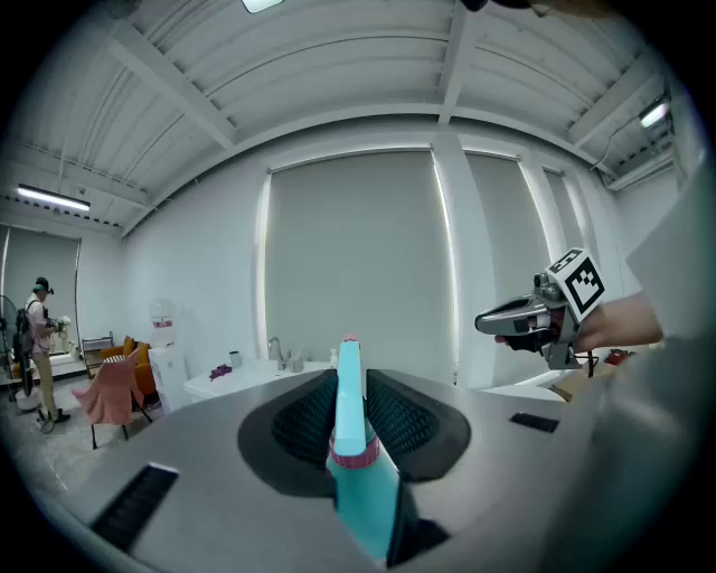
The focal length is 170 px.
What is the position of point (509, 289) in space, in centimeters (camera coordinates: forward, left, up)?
(109.7, -123.1, -1.7)

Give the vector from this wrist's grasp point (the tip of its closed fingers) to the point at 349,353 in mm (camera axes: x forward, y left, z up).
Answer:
(9, 14, 5)

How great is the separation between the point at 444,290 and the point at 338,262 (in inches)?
33.07

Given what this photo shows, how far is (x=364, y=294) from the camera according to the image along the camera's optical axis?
1252mm

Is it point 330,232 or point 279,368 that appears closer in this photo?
point 279,368

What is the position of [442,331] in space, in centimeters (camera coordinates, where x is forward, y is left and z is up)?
(117.7, -64.2, -33.8)

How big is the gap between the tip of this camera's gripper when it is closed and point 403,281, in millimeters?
1171

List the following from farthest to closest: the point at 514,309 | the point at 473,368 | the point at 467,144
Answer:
the point at 467,144
the point at 473,368
the point at 514,309

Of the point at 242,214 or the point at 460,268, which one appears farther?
the point at 242,214

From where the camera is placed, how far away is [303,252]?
1325 mm

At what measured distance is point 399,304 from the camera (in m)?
1.221

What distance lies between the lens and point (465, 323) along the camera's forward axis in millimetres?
1084

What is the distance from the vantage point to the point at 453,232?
1.166 m

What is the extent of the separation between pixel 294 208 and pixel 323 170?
0.451 m

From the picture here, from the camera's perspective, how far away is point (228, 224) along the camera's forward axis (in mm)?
1270

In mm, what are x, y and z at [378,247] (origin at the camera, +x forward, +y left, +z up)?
(1262, -161, 301)

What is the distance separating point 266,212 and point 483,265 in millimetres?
1857

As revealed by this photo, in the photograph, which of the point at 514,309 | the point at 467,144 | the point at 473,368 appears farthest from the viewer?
the point at 467,144

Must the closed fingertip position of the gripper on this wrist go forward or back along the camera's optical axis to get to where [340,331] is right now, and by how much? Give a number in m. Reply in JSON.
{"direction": "forward", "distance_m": 1.144}

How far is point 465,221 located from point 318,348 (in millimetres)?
1469

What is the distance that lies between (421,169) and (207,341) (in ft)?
8.266

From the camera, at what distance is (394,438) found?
0.074 meters

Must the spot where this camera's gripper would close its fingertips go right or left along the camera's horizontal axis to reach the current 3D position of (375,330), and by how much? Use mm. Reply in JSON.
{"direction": "right", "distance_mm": 124}

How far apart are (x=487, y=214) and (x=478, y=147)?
773 millimetres

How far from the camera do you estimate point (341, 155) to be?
1.337 metres

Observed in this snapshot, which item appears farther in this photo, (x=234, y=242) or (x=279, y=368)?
(x=234, y=242)

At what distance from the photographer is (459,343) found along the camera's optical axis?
1.154 metres
